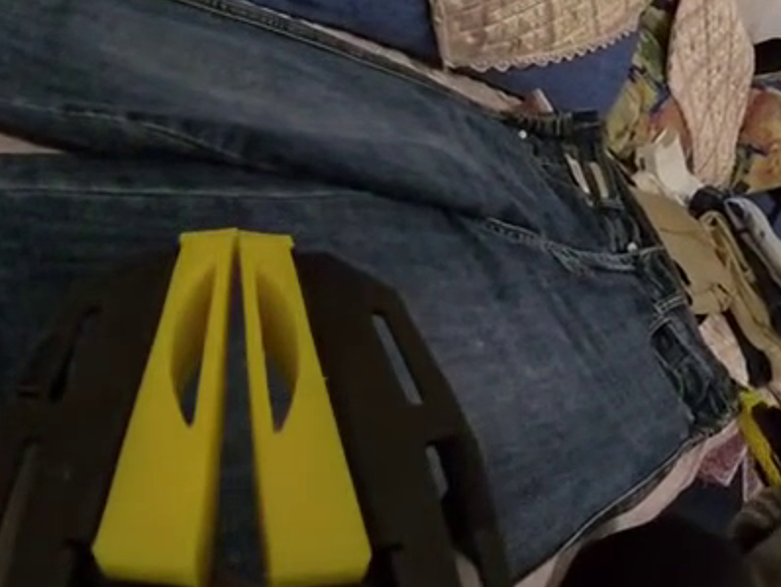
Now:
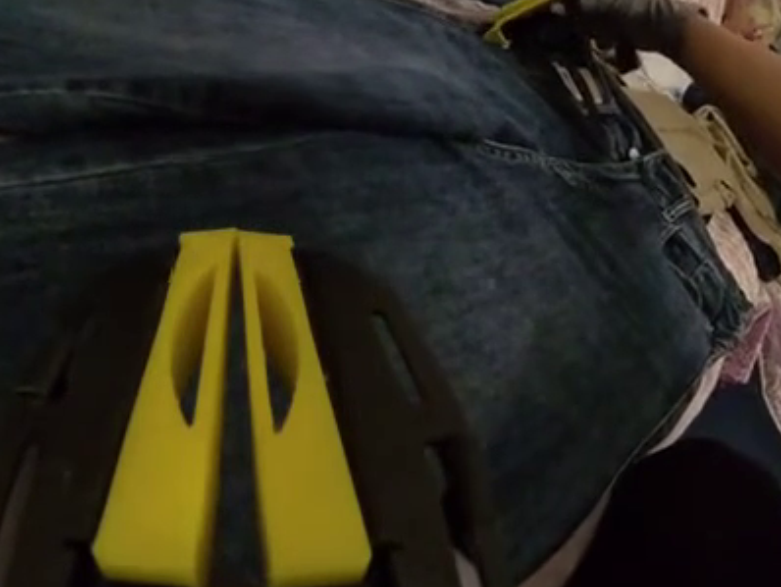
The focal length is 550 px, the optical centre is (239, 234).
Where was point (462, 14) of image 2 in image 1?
[483, 102]
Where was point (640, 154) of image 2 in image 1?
[638, 248]
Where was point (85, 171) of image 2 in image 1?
[135, 190]
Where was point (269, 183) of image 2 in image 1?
[291, 226]
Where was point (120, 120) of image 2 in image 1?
[170, 152]
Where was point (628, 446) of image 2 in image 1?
[596, 506]
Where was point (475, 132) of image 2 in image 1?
[482, 209]
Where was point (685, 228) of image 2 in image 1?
[675, 321]
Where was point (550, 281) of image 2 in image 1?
[535, 350]
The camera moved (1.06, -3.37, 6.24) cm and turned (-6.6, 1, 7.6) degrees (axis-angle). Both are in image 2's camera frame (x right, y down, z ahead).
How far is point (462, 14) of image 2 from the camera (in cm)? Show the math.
Same point in image 1: (483, 102)
Lens distortion: too large to triangulate
Depth by eye ≈ 109.3 cm
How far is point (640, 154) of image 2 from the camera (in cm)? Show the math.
Same point in image 1: (638, 248)
Lens distortion: too large to triangulate
Depth by eye ≈ 93.3 cm
